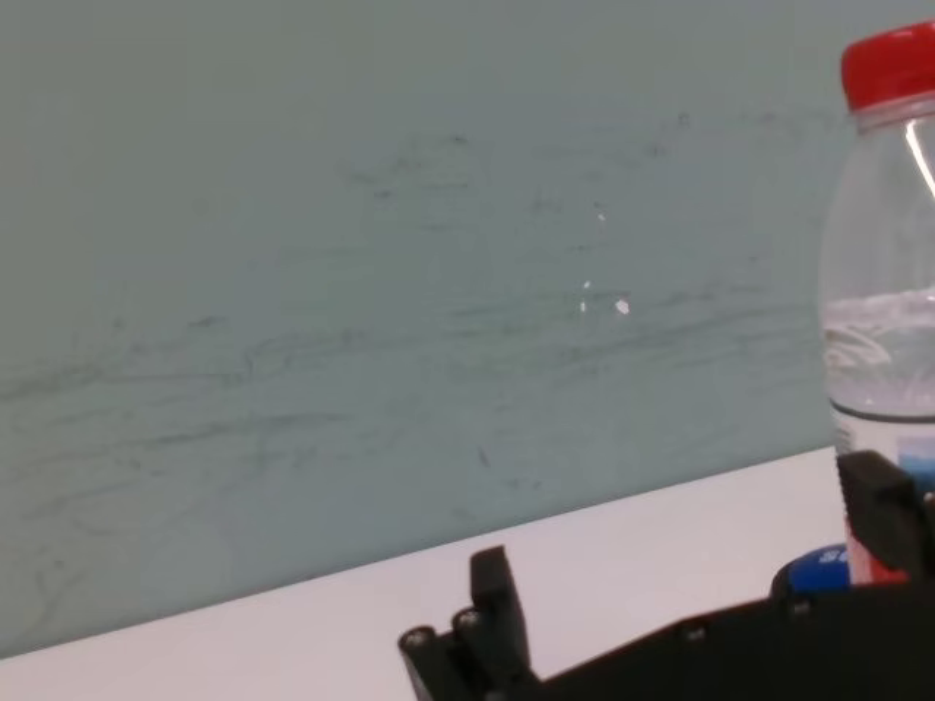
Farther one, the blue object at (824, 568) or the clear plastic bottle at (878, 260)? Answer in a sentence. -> When the blue object at (824, 568) and the clear plastic bottle at (878, 260) are compared by camera distance, the farther is the blue object.
